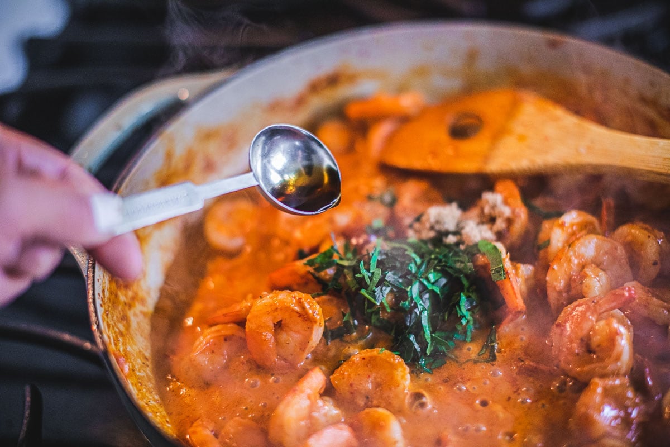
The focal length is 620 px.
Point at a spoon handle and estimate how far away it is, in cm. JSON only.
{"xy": [173, 201], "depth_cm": 23.6}
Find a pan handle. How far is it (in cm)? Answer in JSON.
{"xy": [133, 120], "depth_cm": 36.3}
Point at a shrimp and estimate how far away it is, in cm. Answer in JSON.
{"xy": [594, 336], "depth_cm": 26.8}
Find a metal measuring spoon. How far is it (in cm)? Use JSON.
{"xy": [271, 170], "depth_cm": 30.8}
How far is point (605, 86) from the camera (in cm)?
38.2
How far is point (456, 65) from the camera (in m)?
0.43
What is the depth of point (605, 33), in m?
0.45
